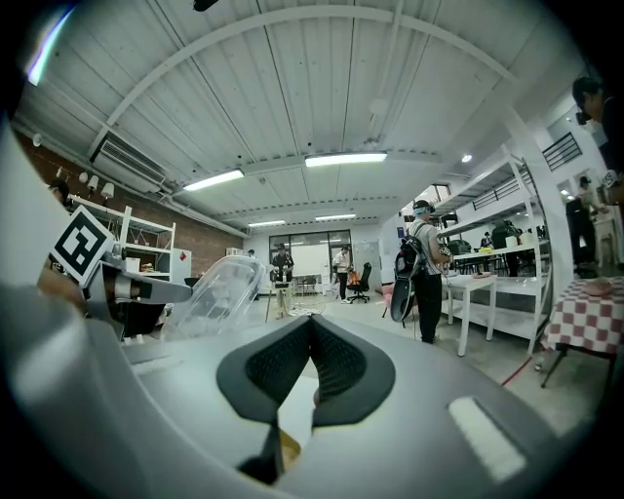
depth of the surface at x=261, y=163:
7.2 feet
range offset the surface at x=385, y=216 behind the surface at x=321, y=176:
6.2 feet
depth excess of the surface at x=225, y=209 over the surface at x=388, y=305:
5.1 feet
